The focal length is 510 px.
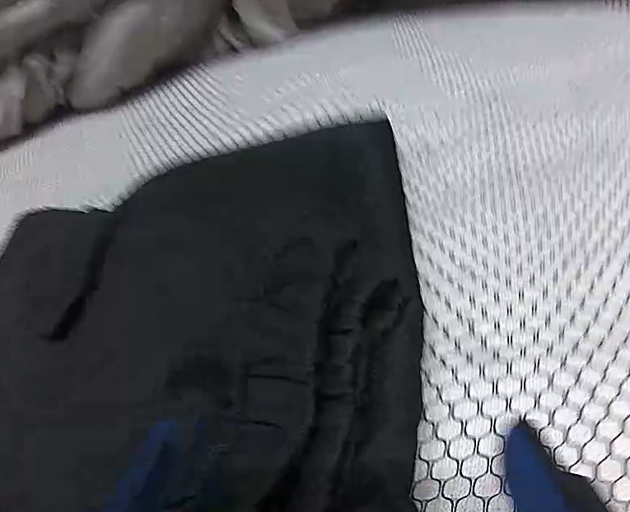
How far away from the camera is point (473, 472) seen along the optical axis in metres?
0.146

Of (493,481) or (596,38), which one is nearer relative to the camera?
(493,481)

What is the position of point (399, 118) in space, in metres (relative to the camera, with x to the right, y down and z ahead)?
(0.057, -0.095, 0.335)

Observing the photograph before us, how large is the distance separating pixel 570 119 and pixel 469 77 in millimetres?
103

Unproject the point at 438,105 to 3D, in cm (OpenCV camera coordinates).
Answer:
(8.5, -10.6, 33.6)

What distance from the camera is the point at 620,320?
0.168m

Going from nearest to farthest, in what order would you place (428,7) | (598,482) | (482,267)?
(598,482)
(482,267)
(428,7)

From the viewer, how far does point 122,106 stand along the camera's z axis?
56.5cm

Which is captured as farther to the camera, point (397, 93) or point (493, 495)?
point (397, 93)

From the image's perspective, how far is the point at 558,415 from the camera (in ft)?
0.492

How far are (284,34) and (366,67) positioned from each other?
18.9 centimetres

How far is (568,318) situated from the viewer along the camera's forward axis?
17.7 centimetres

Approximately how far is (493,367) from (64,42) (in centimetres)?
61.2

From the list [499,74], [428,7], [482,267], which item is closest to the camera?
[482,267]

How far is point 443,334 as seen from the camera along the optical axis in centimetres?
19.1

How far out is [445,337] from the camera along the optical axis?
18.9 cm

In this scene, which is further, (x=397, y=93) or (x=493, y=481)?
(x=397, y=93)

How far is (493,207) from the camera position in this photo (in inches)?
9.40

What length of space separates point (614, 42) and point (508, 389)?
0.363 m

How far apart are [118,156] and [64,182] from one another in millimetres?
63

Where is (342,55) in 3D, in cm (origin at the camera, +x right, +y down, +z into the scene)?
(2.5, -19.5, 46.4)

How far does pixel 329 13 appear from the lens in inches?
22.11

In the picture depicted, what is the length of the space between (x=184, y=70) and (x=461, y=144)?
1.402ft
